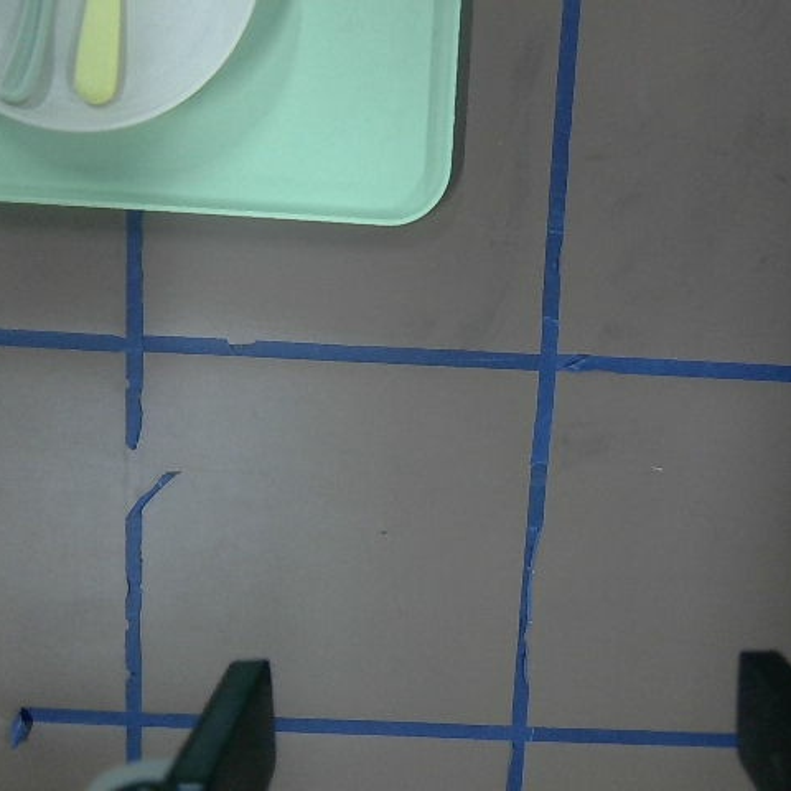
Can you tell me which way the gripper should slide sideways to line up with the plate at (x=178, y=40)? left
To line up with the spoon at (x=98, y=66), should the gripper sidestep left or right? left
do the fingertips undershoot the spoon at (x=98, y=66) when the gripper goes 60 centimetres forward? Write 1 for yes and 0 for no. 0
